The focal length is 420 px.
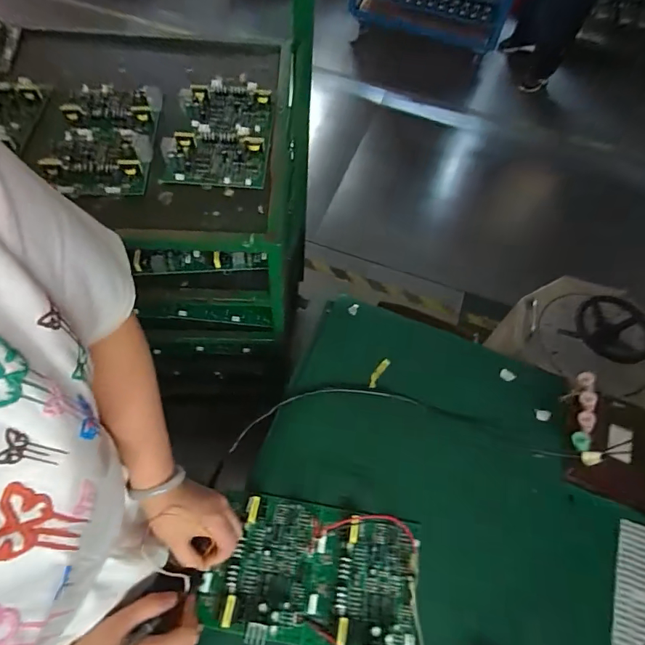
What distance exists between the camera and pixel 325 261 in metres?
1.73

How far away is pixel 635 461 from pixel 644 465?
0.042ft

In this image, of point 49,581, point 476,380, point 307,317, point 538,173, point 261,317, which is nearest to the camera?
point 49,581

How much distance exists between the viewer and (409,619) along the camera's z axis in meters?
0.49

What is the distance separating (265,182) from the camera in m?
0.64

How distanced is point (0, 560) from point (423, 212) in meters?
2.17

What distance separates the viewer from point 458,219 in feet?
6.95

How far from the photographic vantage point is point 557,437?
24.03 inches

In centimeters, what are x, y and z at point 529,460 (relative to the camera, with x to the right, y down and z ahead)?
(29.8, 19.9, 60.2)

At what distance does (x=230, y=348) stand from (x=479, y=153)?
1.84m

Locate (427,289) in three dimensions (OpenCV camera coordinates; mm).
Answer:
(409, -129, 1631)

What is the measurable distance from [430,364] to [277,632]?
42.2 cm

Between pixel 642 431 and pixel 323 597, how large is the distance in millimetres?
510

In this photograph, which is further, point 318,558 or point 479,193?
point 479,193

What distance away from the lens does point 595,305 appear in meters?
0.94

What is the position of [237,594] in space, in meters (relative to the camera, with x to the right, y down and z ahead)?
(-0.100, 0.320, 0.493)

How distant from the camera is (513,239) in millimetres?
2087

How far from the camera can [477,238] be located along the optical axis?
84.19 inches

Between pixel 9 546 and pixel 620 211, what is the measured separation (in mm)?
2337

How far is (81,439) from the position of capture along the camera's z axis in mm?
274

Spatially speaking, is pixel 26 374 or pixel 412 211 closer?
pixel 26 374

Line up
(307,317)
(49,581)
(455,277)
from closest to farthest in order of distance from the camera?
(49,581), (307,317), (455,277)
